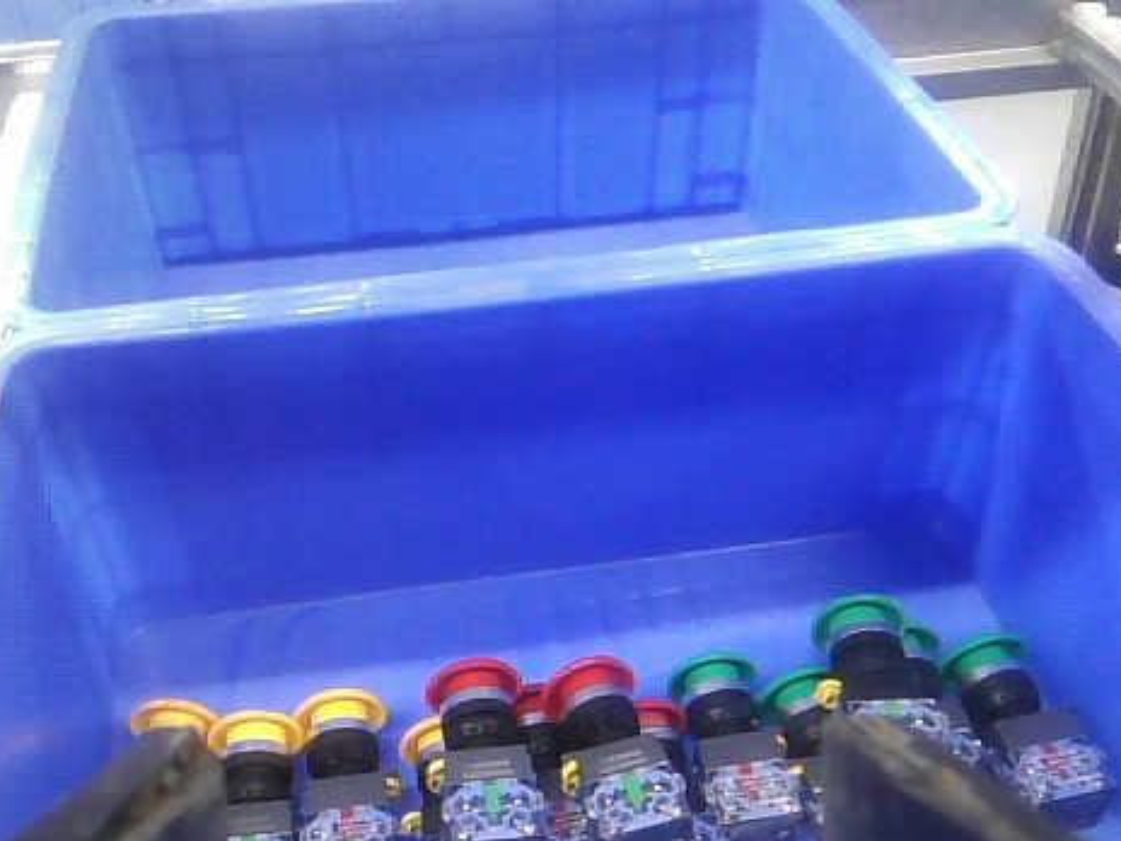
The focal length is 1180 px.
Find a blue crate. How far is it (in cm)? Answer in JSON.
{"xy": [293, 143], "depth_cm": 73.3}
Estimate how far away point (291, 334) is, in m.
0.454
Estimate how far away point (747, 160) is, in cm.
77.9
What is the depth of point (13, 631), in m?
0.403
